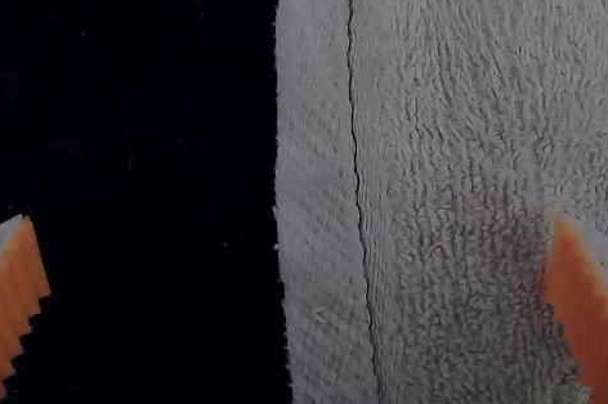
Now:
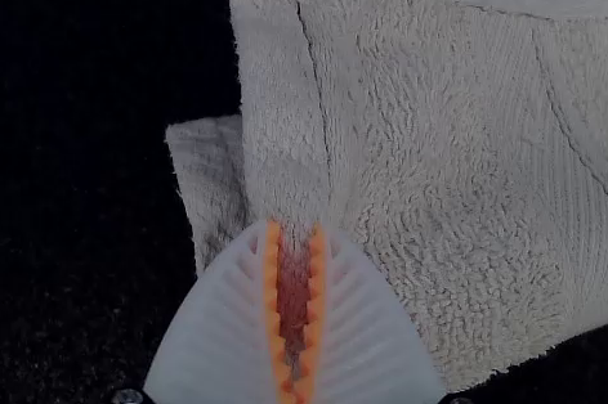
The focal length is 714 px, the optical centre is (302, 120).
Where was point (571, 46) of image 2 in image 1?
out of view
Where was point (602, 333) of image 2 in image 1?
out of view
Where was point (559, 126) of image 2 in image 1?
out of view
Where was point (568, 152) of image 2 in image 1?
out of view
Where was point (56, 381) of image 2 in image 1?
out of view
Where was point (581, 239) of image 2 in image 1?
out of view
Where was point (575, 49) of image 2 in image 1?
out of view
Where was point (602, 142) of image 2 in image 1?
out of view
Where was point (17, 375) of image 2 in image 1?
out of view
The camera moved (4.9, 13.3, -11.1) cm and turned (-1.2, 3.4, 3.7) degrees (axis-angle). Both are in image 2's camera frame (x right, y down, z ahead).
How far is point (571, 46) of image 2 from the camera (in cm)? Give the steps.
Same point in image 1: out of view, so can't triangulate
Depth by eye ~ 17.0 cm
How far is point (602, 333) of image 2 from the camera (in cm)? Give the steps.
Same point in image 1: out of view, so can't triangulate
Depth by eye ~ 18.5 cm
